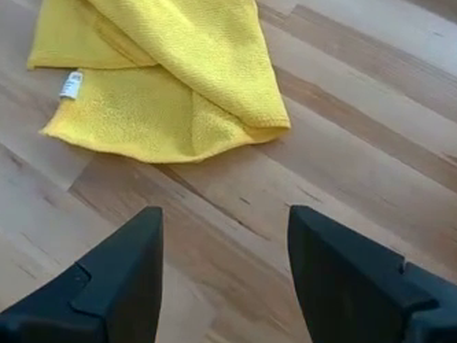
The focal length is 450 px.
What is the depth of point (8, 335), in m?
0.034
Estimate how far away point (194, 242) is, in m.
0.268
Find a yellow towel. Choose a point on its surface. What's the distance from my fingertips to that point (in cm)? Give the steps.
Where the fingertips would meet: pixel (232, 225), depth ≈ 10.9 cm
Yellow towel: pixel (148, 17), depth ≈ 28.5 cm
Forward = object depth - fingertip depth = 28.5 - 10.9 = 17.6 cm
Right of the fingertips ≈ -3.6 cm
Down from the fingertips ≈ -10.3 cm
Distance = √(forward² + right² + down²) = √(17.6² + (-3.6)² + (-10.3)²) = 20.7 cm
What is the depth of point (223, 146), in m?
0.269
